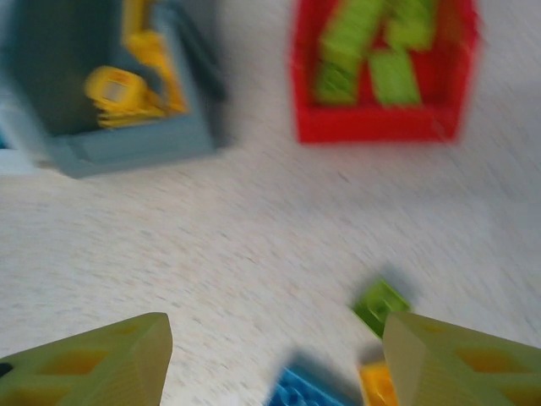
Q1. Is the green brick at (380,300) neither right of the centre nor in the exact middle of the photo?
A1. No.

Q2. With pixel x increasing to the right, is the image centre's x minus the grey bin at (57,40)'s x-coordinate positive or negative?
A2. Positive.

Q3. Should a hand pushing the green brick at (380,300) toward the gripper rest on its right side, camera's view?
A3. Yes.

